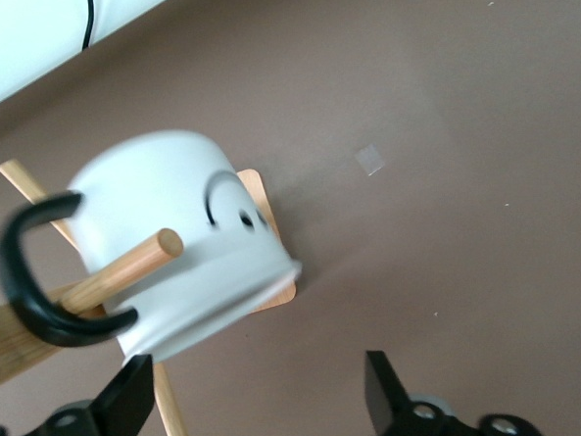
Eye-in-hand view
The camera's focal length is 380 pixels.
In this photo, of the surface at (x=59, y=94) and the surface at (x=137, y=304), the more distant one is the surface at (x=59, y=94).
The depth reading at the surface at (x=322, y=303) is 445 mm.
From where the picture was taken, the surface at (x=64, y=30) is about 455 mm away.
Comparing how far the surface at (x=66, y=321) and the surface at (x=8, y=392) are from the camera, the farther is the surface at (x=8, y=392).
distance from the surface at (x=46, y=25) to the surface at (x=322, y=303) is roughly 472 mm
